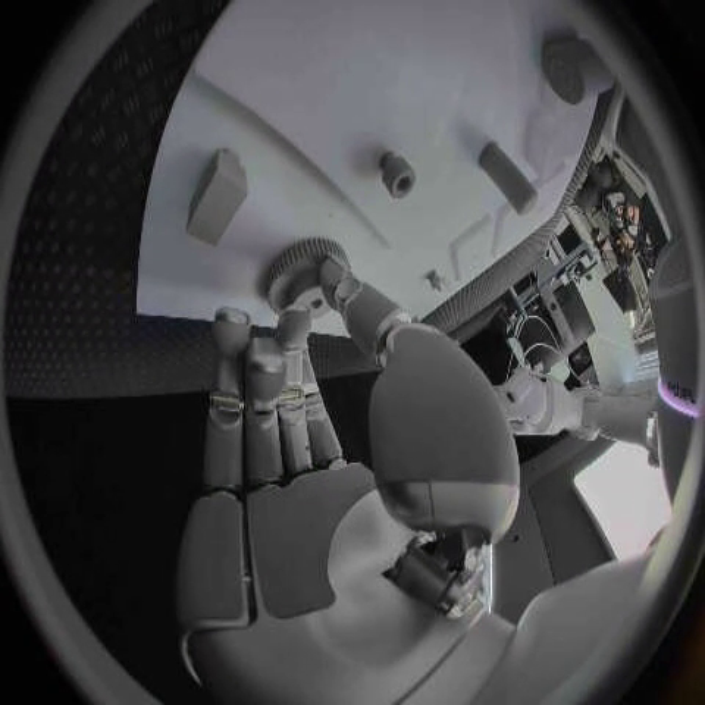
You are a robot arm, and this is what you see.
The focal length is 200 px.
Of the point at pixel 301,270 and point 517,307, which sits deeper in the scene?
Point 517,307.
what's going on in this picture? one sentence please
a grey robot hand is reaching its thumb and fingers around a round ridged part on a pale board with several other grey pieces on it.
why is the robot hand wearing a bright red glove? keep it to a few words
it isn't, the hand is bare grey
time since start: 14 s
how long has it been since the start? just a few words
14 seconds
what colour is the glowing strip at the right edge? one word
purple
